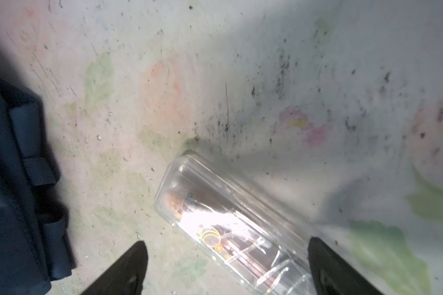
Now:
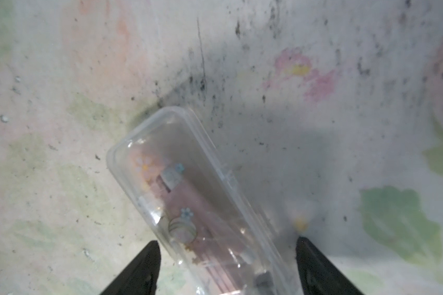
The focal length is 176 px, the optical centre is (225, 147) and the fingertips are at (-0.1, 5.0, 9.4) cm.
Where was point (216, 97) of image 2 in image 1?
[235, 137]
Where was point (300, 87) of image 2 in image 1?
[298, 135]
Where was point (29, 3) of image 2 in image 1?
[123, 69]
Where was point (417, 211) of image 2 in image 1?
[403, 247]
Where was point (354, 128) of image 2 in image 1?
[343, 170]
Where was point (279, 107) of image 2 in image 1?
[282, 148]
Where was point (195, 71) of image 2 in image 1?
[222, 118]
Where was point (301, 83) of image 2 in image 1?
[299, 132]
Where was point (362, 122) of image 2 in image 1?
[350, 166]
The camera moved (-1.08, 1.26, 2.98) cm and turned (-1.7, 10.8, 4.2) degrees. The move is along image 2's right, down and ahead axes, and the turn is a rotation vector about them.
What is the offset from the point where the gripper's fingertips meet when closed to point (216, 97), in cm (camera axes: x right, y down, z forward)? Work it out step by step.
Match in image 1: (235, 137)
Lens distortion: small
Without the rotation = (235, 137) rotated by (1.7, -10.8, -4.2) degrees = (201, 132)
Disparity in y = 132 - 97 = 35 px
Pixels from centre = 132 - 147 = -15 px
Depth = (focal length · move down - pixels from centre · move ahead) / disparity = (176 · 1.26 - (-15) · 2.98) / 35 = (221.76 - (-44.7)) / 35 = 266.46 / 35 = 7.6 cm
Right of the camera ≈ -0.4 cm
Down from the camera ≈ -2.0 cm
From the fingertips = (right, down, depth) - fingertips = (-0.4, -2.0, 7.6) - (-0.1, 5.0, 9.4) = (-0.3, -7.0, -1.8) cm
Would the fingertips close on that exact spot? no
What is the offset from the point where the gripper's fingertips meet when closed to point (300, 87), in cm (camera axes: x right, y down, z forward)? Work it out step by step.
Match in image 1: (298, 135)
Lens distortion: small, but non-square pixels can throw off triangulation
Depth by eye ≈ 7.7 cm
Right of the camera = (x - centre x) · depth / focal length = (300 - 225) · 7.7 / 176 = 3.3 cm
Down from the camera = (y - centre y) · depth / focal length = (87 - 147) · 7.7 / 176 = -2.6 cm
From the fingertips = (right, down, depth) - fingertips = (3.3, -2.6, 7.7) - (-0.1, 5.0, 9.4) = (3.4, -7.6, -1.7) cm
Would the fingertips close on that exact spot? no
